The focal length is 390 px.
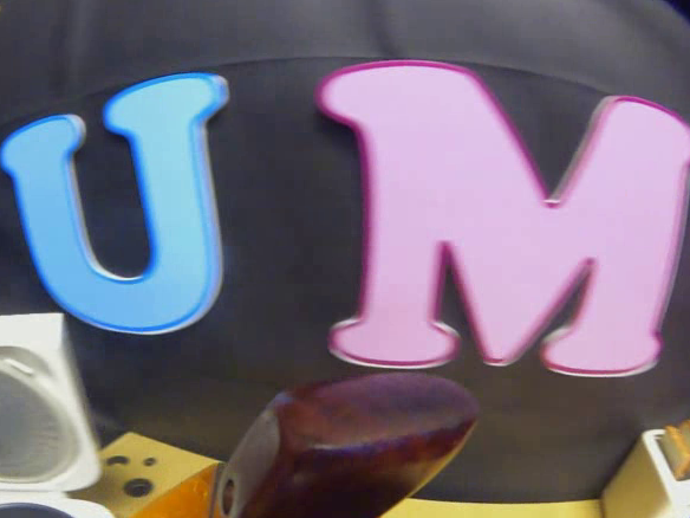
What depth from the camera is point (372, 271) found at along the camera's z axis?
0.32m

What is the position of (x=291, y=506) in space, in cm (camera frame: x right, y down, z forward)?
(-0.6, 4.7, 5.1)

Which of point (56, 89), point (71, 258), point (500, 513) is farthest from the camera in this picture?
point (500, 513)

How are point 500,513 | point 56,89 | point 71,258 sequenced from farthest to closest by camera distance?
1. point 500,513
2. point 71,258
3. point 56,89

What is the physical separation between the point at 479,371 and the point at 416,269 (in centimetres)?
14.0

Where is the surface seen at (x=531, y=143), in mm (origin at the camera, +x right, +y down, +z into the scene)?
(153, -104, 265)

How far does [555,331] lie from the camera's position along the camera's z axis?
1.034ft

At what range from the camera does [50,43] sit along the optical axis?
0.803 feet

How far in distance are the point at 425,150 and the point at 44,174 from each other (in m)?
0.36

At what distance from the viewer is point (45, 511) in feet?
0.72

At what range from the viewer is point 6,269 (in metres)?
0.35

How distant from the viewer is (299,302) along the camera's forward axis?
1.135 feet

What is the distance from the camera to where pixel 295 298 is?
0.35m

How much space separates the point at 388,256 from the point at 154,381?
1.124ft

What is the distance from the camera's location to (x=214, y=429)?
0.45 meters

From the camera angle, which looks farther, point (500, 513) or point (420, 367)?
point (500, 513)

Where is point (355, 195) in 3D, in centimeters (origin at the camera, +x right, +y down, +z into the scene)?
(1.0, -5.8, 30.5)

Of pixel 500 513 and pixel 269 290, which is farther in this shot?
pixel 500 513

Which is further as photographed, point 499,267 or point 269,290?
point 269,290

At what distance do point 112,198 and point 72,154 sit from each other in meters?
0.07

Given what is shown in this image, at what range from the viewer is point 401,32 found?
0.828ft

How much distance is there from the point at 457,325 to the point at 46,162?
1.443ft

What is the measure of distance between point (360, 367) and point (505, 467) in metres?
0.29
